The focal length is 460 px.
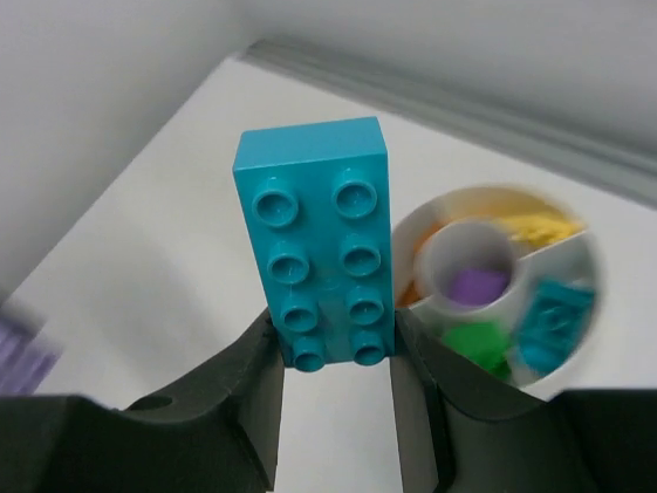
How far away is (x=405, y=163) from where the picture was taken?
1.580ft

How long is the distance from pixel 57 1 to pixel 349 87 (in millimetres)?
415

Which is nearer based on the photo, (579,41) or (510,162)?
(579,41)

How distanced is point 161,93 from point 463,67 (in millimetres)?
514

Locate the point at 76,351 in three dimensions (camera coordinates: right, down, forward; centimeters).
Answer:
(-30.3, 12.7, 56.1)

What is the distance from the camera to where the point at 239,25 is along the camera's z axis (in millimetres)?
810

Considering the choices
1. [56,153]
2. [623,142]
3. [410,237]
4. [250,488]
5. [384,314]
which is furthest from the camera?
[56,153]

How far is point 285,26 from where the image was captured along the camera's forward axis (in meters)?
0.709

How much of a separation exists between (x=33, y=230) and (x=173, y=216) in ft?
1.003

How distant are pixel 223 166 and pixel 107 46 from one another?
0.287 meters

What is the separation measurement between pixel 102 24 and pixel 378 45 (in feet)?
1.349

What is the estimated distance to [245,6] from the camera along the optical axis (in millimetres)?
750

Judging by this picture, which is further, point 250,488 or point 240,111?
point 240,111

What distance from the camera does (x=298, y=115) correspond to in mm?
592

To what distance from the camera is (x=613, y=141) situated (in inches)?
16.20

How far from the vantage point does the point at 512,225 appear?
0.983 feet

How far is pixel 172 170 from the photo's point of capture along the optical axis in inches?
25.66

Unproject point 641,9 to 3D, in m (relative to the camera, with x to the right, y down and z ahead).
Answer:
(0.222, -0.168, 0.316)

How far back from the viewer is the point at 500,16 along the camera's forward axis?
0.410 m

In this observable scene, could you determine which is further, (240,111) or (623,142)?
(240,111)

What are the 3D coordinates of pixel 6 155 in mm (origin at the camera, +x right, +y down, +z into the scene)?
(-464, -132, 673)

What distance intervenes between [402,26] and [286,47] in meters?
0.248

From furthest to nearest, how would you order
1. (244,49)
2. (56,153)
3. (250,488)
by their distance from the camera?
(244,49), (56,153), (250,488)
